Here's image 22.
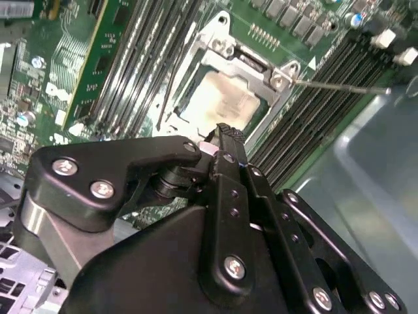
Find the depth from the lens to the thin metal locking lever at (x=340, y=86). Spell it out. One hundred seventy-seven millimetres.
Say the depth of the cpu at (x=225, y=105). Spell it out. One hundred seventy-eight millimetres.
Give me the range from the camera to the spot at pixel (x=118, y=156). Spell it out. Eighty-four millimetres.
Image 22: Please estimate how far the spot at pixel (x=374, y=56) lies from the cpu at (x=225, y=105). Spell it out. One hundred millimetres.
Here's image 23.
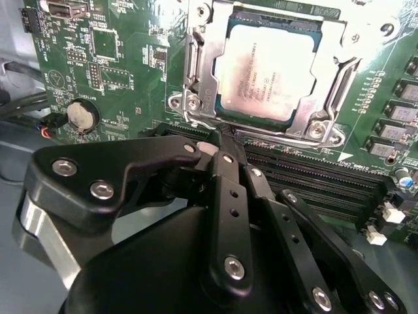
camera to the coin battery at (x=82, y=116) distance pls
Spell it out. One hundred seventy-four millimetres.
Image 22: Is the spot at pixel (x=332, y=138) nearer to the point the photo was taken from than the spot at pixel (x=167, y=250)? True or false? False.
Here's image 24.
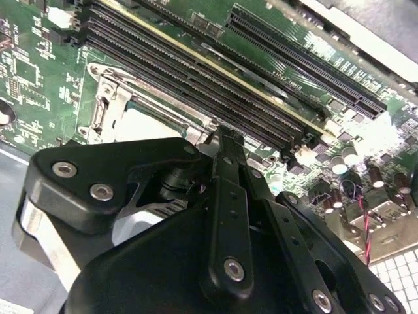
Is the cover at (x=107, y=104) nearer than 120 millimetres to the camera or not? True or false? False.
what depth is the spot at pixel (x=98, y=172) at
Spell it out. Seventy-five millimetres.
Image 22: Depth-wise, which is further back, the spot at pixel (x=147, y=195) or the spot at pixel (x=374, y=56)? The spot at pixel (x=374, y=56).
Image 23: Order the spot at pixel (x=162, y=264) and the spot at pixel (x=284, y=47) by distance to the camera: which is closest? The spot at pixel (x=162, y=264).
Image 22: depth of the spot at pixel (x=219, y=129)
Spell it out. One hundred fifty-seven millimetres.
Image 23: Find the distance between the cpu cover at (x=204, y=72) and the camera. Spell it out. One hundred thirty-six millimetres.
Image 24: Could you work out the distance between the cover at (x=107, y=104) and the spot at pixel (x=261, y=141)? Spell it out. One hundred three millimetres.
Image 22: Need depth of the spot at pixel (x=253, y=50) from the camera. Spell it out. One hundred sixty-six millimetres.
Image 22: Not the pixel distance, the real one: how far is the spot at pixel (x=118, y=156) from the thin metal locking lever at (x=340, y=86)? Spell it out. One hundred sixty millimetres.
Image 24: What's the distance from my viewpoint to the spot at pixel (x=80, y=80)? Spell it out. One hundred sixty-six millimetres.
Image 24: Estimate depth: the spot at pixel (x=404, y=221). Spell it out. One hundred fifty-seven millimetres.
